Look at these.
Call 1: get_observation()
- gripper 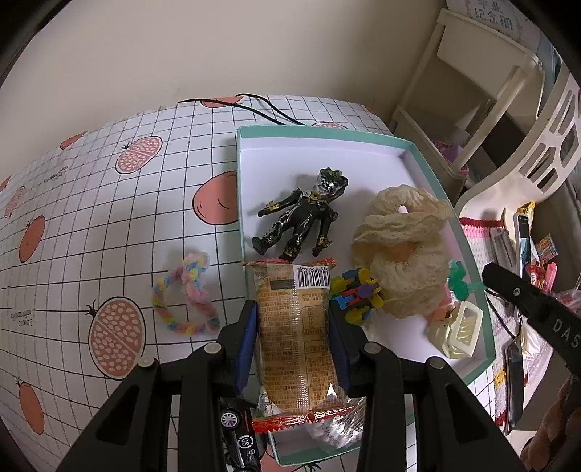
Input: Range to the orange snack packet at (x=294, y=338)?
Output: Around 106 millimetres.
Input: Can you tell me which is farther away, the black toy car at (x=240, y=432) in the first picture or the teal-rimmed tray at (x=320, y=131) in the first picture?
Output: The teal-rimmed tray, it's more distant.
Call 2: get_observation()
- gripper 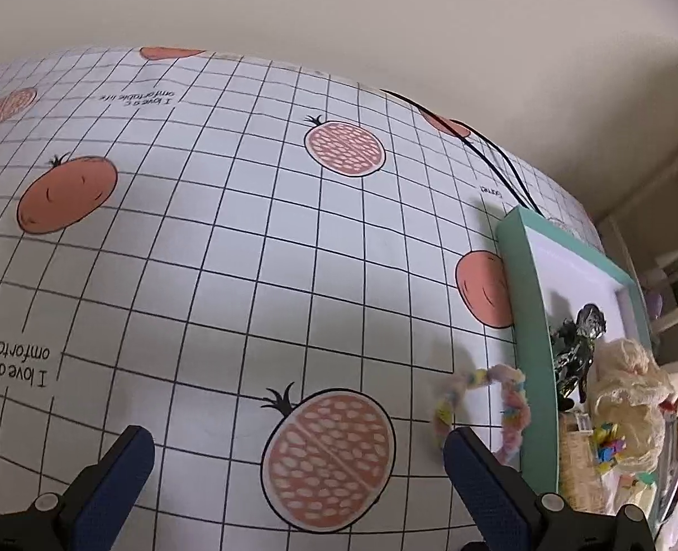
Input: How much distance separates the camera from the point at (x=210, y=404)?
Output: Looks like 134 millimetres.
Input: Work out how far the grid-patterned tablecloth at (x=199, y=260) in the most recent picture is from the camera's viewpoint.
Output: The grid-patterned tablecloth at (x=199, y=260) in the most recent picture sits about 166 millimetres away.
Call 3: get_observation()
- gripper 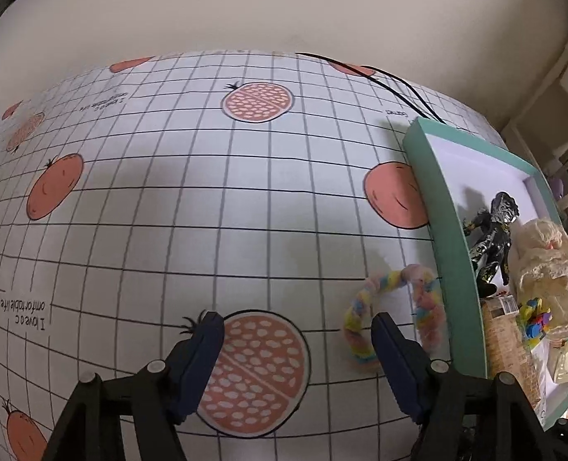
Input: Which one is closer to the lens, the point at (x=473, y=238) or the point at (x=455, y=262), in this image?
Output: The point at (x=455, y=262) is closest.
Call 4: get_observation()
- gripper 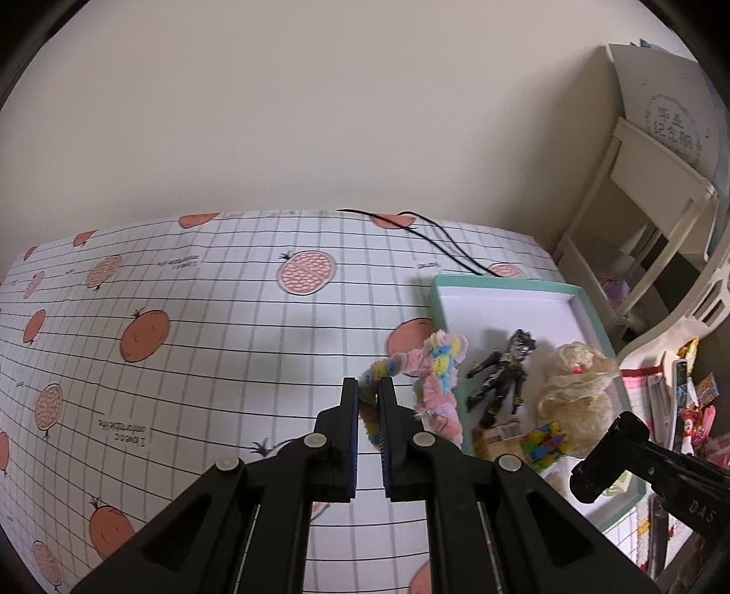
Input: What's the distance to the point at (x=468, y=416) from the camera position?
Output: 220 millimetres.
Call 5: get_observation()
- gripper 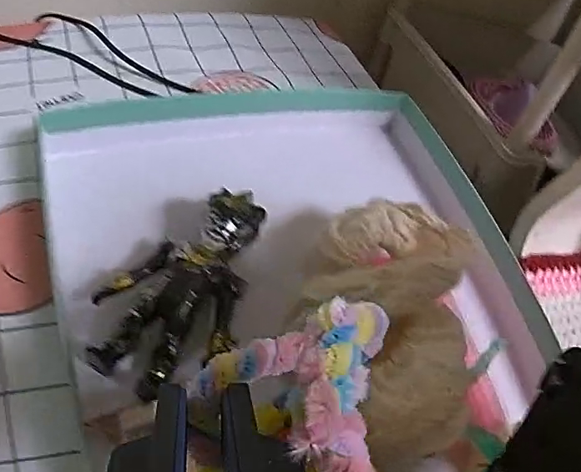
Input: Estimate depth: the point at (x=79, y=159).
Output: Around 258 millimetres.
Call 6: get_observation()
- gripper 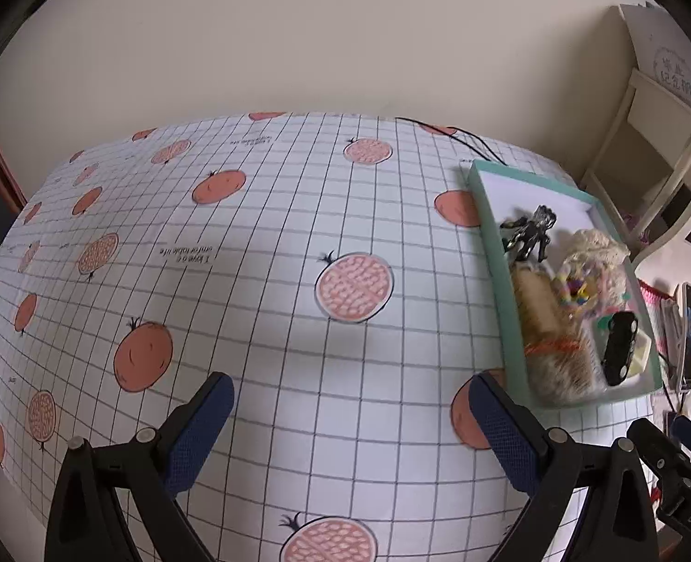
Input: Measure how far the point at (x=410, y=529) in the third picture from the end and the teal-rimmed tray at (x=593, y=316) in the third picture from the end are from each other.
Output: About 327 millimetres, straight-line.
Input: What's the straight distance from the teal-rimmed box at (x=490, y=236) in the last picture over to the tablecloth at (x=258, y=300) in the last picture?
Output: 224 millimetres
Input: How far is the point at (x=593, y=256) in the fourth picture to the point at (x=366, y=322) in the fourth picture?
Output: Approximately 554 millimetres.
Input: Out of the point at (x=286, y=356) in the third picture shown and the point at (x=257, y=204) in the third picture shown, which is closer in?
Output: The point at (x=286, y=356) in the third picture shown is the nearer one.
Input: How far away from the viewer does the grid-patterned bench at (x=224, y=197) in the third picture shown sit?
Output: Close to 157 millimetres.
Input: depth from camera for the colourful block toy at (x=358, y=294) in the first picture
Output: I'd estimate 136 millimetres.
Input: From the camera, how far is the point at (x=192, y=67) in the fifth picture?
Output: Depth: 343 millimetres.
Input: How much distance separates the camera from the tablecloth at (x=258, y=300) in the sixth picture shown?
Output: Around 229 millimetres.
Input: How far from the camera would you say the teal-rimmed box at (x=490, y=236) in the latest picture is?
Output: Depth: 253 millimetres.
